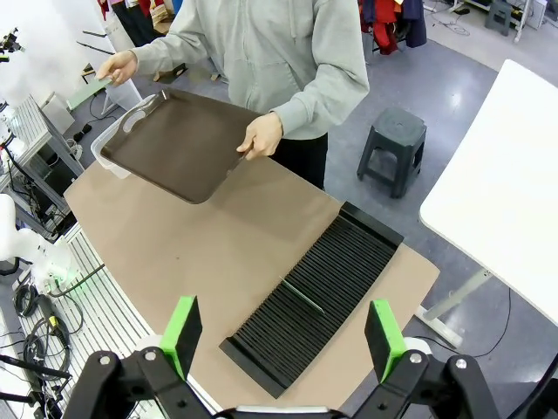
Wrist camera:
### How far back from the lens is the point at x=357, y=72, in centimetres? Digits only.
66.1

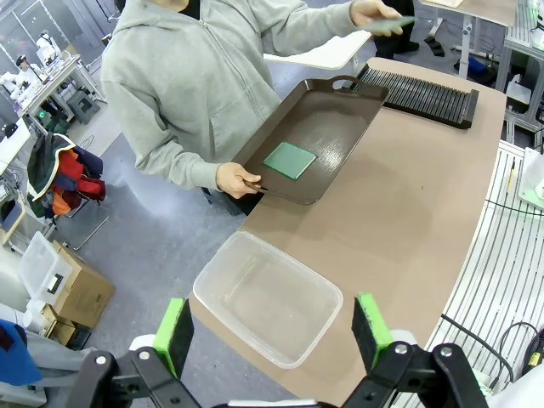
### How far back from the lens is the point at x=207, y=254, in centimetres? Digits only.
195.3

